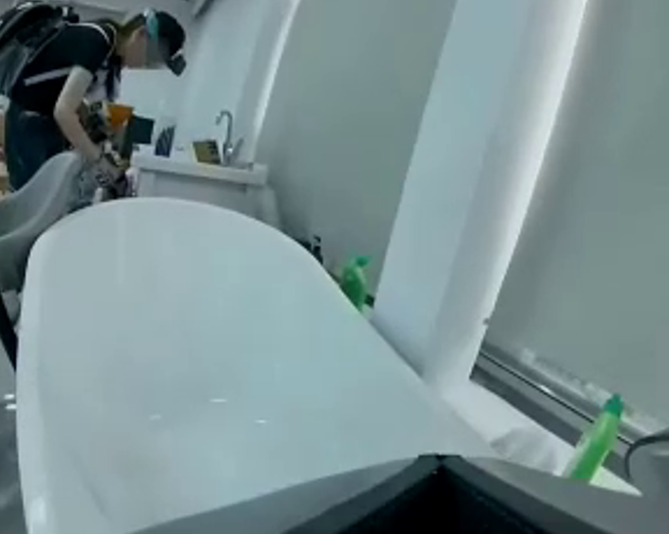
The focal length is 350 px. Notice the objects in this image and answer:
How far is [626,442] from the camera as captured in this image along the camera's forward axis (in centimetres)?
53.1

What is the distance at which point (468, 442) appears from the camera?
0.496m

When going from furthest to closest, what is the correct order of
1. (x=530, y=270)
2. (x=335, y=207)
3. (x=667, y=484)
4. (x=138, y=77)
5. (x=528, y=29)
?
1. (x=138, y=77)
2. (x=335, y=207)
3. (x=530, y=270)
4. (x=528, y=29)
5. (x=667, y=484)

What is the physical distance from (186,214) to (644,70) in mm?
1194

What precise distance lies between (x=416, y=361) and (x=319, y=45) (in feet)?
4.907

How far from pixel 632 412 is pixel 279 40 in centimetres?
232.5

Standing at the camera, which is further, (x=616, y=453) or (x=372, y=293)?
(x=372, y=293)

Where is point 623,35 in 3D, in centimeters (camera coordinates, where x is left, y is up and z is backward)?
(-53.9, 48.8, -47.6)

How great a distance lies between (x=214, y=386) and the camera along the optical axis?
3.189ft

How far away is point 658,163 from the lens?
1.441 ft

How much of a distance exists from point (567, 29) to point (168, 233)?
111.3cm

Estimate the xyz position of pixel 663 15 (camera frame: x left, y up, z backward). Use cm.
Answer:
(-58.9, 52.0, -40.4)

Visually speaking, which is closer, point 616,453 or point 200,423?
point 616,453

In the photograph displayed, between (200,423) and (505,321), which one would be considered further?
(200,423)

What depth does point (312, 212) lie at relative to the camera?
1.436m

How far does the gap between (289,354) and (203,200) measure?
0.735m

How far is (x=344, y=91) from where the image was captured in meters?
1.303

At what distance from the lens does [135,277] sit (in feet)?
3.011

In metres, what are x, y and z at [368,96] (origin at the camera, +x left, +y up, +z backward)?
(-0.097, 0.600, -1.177)

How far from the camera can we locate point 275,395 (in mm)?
967

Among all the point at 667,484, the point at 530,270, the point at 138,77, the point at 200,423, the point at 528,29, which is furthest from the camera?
the point at 138,77

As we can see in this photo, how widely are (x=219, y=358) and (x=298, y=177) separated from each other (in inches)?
34.24

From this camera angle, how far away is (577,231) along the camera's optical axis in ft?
1.875
